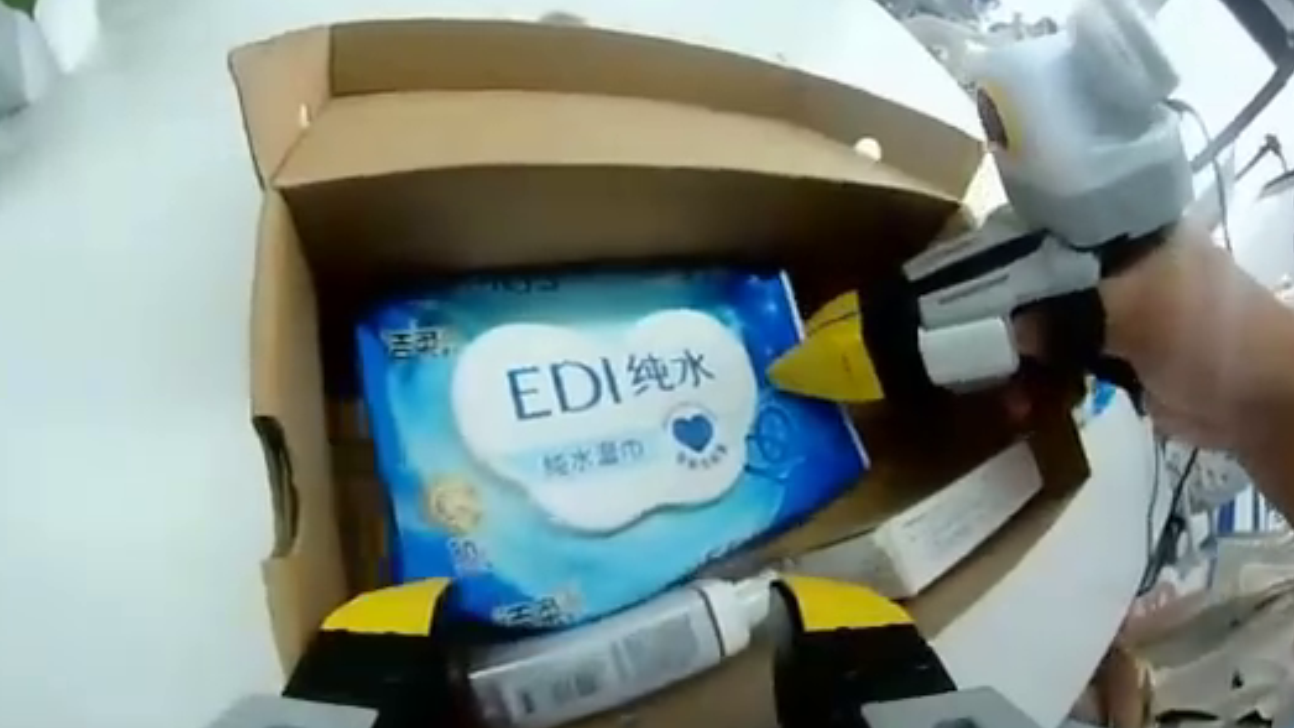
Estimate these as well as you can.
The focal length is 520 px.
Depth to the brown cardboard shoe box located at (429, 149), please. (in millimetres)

137 millimetres

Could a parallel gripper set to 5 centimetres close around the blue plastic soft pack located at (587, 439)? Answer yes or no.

no

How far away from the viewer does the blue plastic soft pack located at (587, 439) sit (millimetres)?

160 millimetres

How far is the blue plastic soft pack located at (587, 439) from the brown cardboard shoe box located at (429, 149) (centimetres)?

10.0 centimetres

